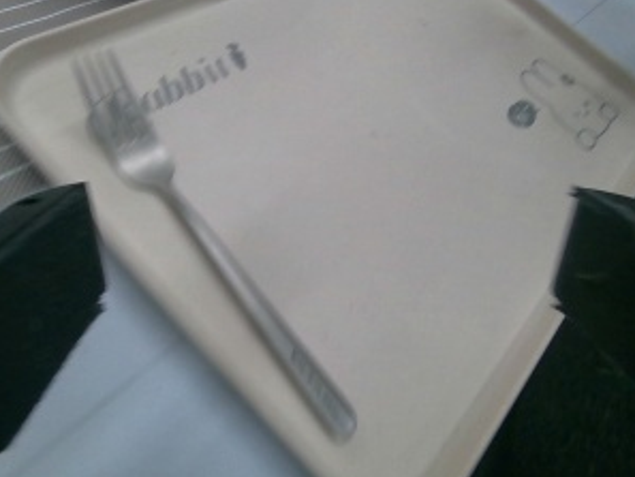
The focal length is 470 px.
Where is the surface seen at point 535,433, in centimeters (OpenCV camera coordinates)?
(11.1, 10.0, 23.9)

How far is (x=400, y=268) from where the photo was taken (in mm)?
225

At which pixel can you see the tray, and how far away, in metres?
(400, 204), 0.245 metres

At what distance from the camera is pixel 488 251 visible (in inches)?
9.77

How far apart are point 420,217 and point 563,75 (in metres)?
0.206

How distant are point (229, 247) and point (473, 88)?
0.685ft

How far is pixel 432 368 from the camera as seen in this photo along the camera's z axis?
8.05 inches

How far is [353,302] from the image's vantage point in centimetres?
20.8

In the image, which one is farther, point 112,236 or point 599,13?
point 599,13

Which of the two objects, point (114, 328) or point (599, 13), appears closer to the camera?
point (114, 328)

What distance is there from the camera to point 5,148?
195 mm

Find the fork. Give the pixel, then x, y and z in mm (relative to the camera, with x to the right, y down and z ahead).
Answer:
(208, 255), at (-47, 7, 197)

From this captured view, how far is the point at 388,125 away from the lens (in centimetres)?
27.2

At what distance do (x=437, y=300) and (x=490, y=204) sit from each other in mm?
77

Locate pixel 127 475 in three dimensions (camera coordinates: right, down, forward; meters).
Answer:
(-0.064, 0.080, 0.152)

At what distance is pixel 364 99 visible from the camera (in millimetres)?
276

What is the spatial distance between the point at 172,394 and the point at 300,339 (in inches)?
2.15

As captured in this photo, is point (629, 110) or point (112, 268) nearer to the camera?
point (112, 268)

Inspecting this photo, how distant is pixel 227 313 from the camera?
187 mm
